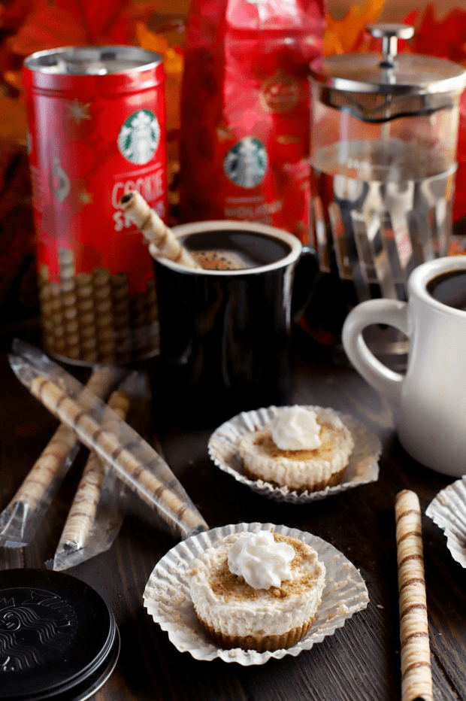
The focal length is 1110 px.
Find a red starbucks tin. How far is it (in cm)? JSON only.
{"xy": [86, 195], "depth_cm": 59.2}
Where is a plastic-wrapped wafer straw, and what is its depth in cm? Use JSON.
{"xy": [113, 444], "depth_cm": 54.5}
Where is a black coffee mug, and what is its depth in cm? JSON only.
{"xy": [225, 323], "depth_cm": 57.0}
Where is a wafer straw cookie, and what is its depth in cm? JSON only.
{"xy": [118, 456], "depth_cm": 54.0}
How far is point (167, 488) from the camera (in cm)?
52.3
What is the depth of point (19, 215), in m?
0.680
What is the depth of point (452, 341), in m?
0.515
